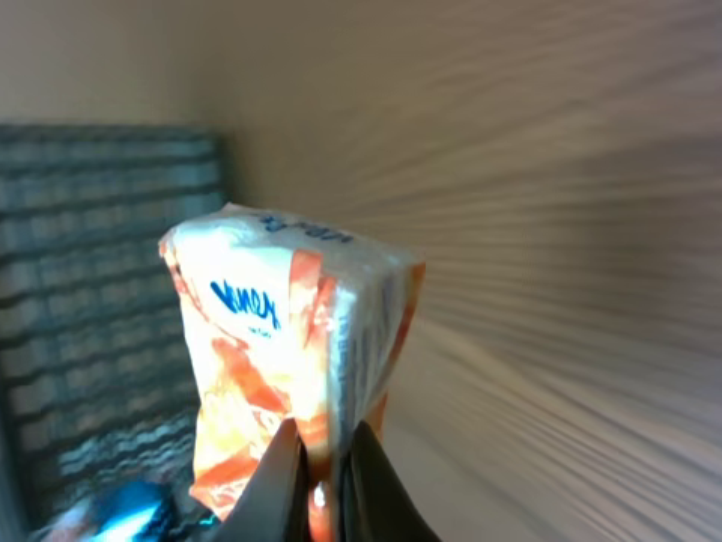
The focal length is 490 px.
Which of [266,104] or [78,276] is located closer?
[266,104]

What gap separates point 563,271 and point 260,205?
1.031 ft

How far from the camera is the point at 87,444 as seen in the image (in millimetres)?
453

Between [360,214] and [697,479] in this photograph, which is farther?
[360,214]

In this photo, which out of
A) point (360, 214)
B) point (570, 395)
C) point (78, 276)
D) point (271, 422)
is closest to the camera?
point (271, 422)

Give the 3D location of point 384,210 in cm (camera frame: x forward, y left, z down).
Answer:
(27.2, -1.2, -3.4)

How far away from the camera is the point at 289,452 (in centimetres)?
7.7

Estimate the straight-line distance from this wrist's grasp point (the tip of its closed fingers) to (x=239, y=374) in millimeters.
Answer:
26

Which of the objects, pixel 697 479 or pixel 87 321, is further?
pixel 87 321

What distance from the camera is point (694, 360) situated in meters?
0.15

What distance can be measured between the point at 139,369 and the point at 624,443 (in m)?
0.44

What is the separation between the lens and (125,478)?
18.94 inches

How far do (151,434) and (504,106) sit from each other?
46.6 cm

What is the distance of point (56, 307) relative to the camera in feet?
1.42

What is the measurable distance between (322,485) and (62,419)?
1.518 ft

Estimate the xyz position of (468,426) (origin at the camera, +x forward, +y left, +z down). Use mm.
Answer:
(246, -53, 77)

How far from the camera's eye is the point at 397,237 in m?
0.27

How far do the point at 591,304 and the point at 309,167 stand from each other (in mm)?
221

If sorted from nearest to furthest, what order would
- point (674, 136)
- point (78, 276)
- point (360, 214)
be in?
1. point (674, 136)
2. point (360, 214)
3. point (78, 276)

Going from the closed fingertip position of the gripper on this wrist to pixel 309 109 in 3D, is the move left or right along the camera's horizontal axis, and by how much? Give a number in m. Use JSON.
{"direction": "left", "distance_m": 0.028}

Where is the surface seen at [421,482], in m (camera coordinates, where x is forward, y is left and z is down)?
(0.297, -0.036, 0.127)

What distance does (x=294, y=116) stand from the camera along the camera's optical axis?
344 millimetres

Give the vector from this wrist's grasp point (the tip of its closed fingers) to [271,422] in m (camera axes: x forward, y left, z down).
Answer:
(0.014, 0.013, -0.001)

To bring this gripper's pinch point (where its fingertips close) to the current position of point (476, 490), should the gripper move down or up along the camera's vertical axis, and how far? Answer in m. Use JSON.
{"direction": "down", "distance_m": 0.077}

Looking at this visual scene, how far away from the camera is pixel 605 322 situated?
0.17 m

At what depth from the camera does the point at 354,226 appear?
304 mm

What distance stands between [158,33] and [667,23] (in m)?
0.70
